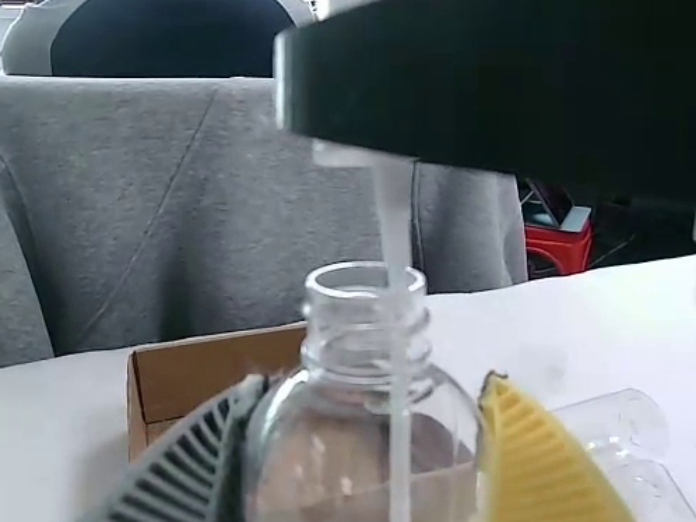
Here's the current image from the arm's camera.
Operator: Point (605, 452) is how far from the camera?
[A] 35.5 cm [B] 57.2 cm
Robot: A
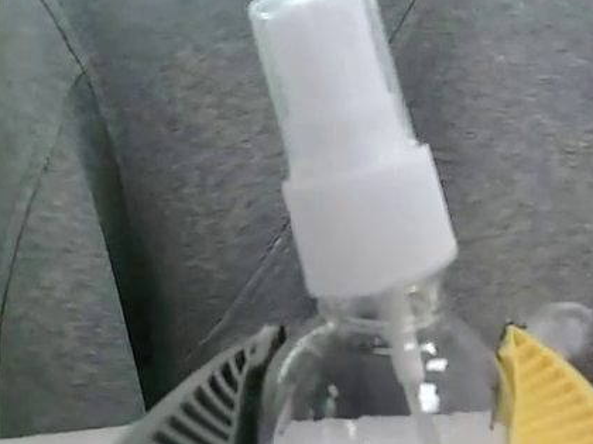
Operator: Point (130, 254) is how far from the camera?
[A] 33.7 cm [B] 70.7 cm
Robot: A
